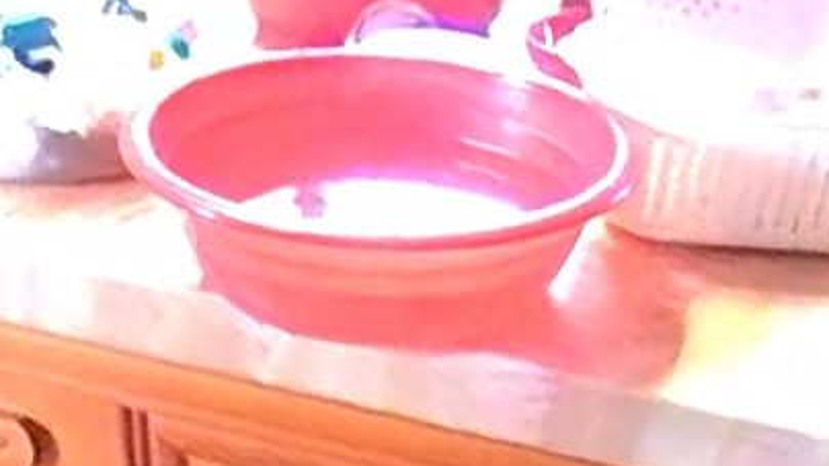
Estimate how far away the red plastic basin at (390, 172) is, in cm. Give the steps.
Opposite edges: (120, 139), (627, 195)
Real size ≈ 31.9 cm
Size in the image = √((627 - 120)² + (195 - 139)²) = 510 px
Focal length ≈ 1370 px
Depth = focal length · real size / size in the image = 1370 · 31.9 / 510 = 85.7 cm
